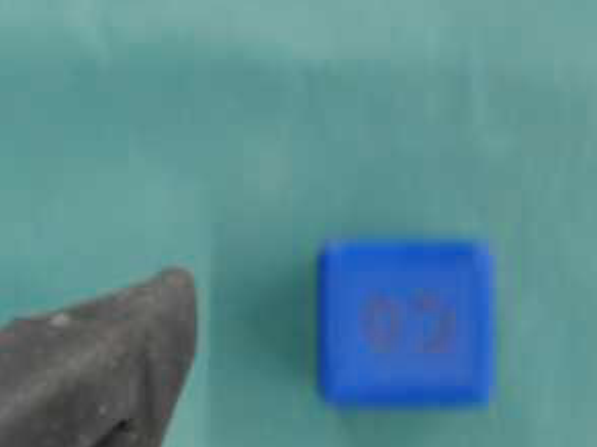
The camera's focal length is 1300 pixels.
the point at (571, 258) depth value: 13.5 in.
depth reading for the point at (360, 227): 13.6 in.
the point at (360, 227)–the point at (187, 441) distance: 2.8 in.
